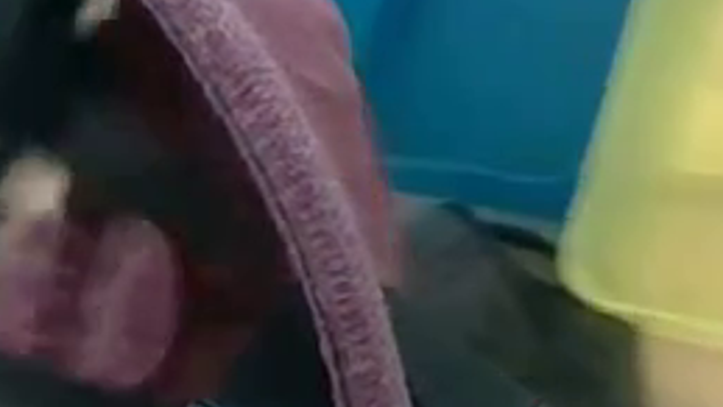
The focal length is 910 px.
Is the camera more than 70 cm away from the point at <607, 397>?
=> No.
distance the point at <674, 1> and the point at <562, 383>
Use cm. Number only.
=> 16.9
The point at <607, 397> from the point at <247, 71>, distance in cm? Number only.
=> 34.9
